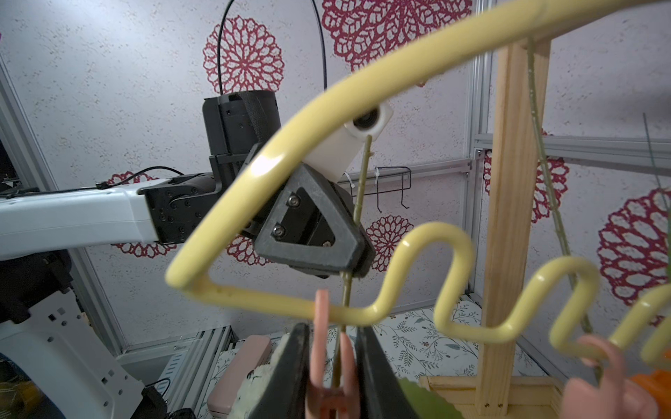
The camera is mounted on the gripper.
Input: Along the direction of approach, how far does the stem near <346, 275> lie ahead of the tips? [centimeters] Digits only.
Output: 3.8
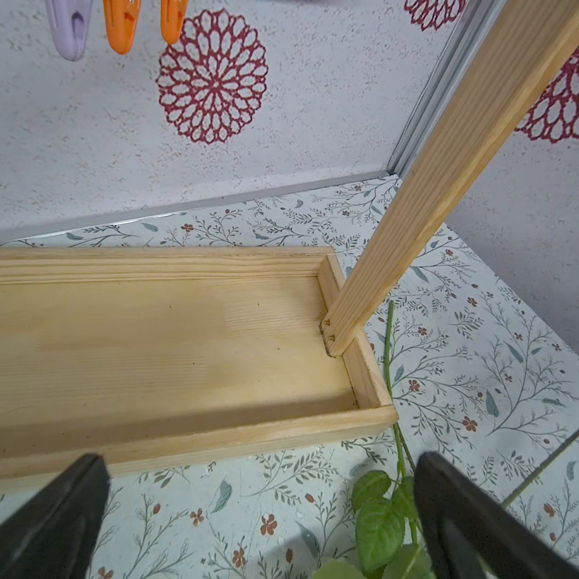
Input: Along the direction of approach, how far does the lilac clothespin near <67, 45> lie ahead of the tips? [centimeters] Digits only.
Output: 16.6
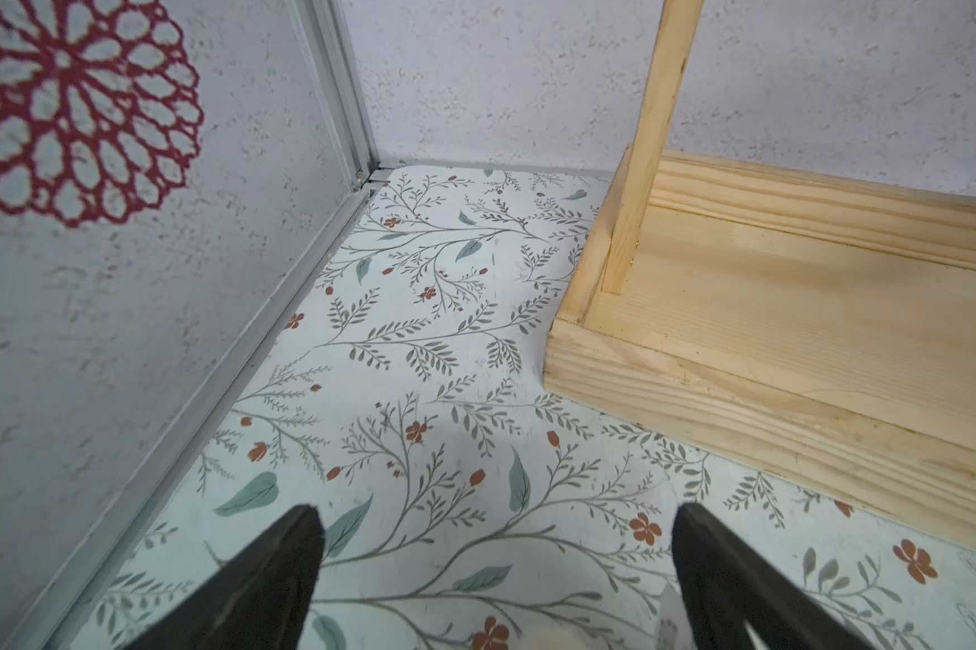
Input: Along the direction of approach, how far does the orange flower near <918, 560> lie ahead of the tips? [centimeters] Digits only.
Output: 4.8
